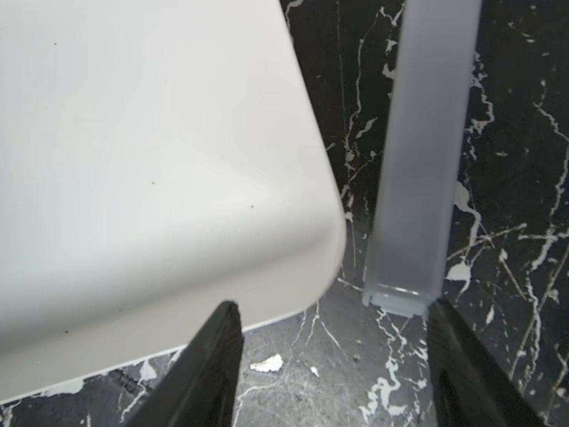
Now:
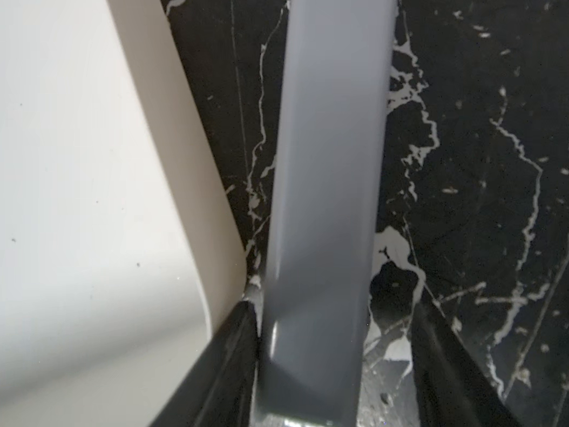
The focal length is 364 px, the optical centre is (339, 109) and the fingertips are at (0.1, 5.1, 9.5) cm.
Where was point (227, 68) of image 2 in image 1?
[332, 55]
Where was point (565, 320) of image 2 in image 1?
out of view
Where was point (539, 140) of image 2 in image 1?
out of view
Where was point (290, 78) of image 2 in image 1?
[405, 57]
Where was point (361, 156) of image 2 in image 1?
[453, 112]
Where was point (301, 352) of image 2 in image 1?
[405, 233]
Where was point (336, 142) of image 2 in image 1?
[436, 102]
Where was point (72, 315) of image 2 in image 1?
[200, 240]
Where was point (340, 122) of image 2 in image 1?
[440, 89]
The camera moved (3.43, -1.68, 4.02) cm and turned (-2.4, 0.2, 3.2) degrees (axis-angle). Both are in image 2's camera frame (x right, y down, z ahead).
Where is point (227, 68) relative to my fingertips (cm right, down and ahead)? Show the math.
In image 1: (332, 55)
Lens distortion: small
Corrected for the turn = (332, 55) rotated by (2.4, -0.2, -3.2) degrees = (327, 40)
Shift in x = 327 - 227 = 100 px
Pixels from centre = 327 - 339 = -12 px
Depth = (focal length * move right - pixels from centre * move ahead) / shift = (364 * 3.43 - (-12) * 4.02) / 100 = (1248.52 - (-48.24)) / 100 = 1296.76 / 100 = 13.0 cm
Right of the camera = (x - centre x) * depth / focal length = (227 - 339) * 13.0 / 364 = -4.0 cm
Down from the camera = (y - centre y) * depth / focal length = (68 - 109) * 13.0 / 364 = -1.5 cm
Offset = (right, down, depth) - fingertips = (-4.0, -1.5, 13.0) - (0.1, 5.1, 9.5) = (-4.1, -6.6, 3.5) cm
Between the fingers? no
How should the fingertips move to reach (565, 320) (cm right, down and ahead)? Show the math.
In image 1: out of view, so can't triangulate
Estimated depth ~ 11.0 cm
Right of the camera ~ 6.9 cm
Down from the camera ~ 6.0 cm
Offset = (right, down, depth) - fingertips = (6.9, 6.0, 11.0) - (0.1, 5.1, 9.5) = (6.8, 0.9, 1.5) cm
Between the fingers? no
